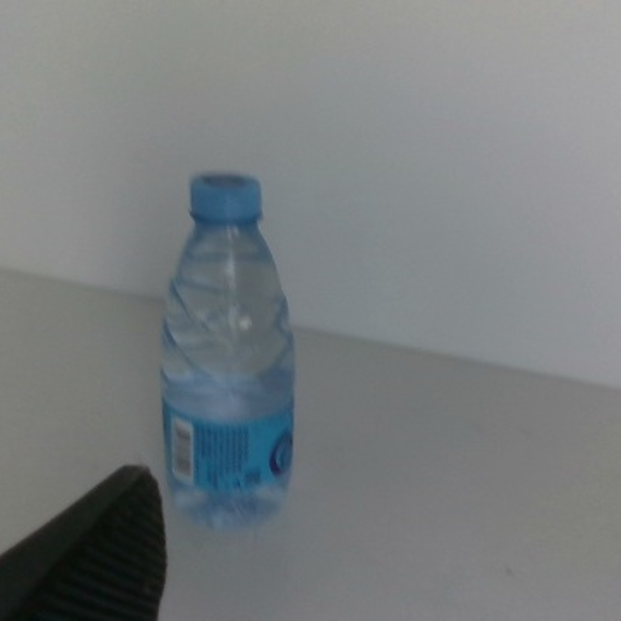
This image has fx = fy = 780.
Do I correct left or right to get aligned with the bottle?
left
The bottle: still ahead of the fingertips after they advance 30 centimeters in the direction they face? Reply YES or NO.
NO
